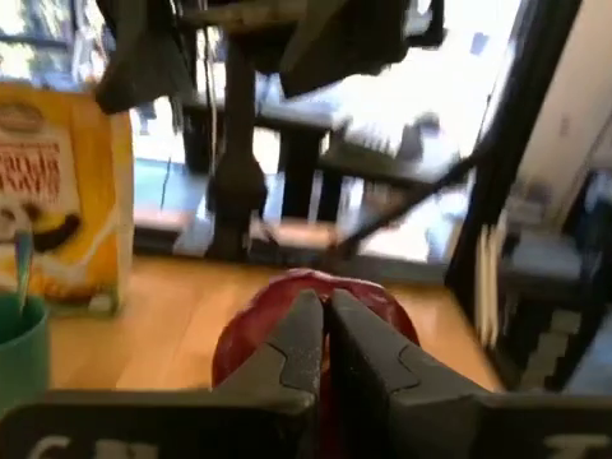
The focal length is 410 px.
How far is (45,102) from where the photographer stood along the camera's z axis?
1.240 ft

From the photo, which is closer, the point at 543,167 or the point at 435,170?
the point at 435,170

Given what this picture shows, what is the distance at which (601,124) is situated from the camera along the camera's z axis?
297.9 cm

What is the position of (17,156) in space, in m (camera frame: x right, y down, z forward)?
(-0.289, -0.073, 0.394)

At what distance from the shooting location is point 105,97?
175 mm

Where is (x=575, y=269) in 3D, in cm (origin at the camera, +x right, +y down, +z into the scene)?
(46.0, 6.9, 72.6)

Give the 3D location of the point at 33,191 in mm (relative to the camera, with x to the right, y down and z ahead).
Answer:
(-287, -40, 417)

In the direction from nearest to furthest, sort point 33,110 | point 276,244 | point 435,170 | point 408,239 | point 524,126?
point 33,110 < point 524,126 < point 276,244 < point 408,239 < point 435,170

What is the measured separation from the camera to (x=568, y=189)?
3.138 metres

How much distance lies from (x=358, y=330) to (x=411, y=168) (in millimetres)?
936

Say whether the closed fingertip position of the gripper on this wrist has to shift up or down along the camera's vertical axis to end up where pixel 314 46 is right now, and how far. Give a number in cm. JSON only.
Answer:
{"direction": "up", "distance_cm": 8.9}

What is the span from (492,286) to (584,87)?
2.966 metres

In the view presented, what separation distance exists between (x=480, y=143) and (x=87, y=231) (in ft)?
1.654

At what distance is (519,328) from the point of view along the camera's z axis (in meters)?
0.673

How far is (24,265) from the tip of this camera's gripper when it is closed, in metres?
0.362

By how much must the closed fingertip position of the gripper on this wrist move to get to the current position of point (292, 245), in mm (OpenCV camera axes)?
(-27, 6, 567)

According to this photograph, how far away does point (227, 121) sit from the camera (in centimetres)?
55.7

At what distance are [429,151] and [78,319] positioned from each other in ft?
3.041

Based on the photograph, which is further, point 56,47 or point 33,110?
point 56,47

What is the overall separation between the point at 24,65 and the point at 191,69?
3751 millimetres

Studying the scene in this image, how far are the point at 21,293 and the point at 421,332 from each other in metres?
0.465

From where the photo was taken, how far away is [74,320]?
48.2cm

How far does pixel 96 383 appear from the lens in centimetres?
40.8

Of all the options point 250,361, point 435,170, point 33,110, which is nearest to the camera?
point 250,361

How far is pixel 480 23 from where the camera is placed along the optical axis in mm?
2943

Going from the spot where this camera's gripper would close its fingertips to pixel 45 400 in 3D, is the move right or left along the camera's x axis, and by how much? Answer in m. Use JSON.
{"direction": "left", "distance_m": 0.026}

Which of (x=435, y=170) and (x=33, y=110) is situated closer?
(x=33, y=110)
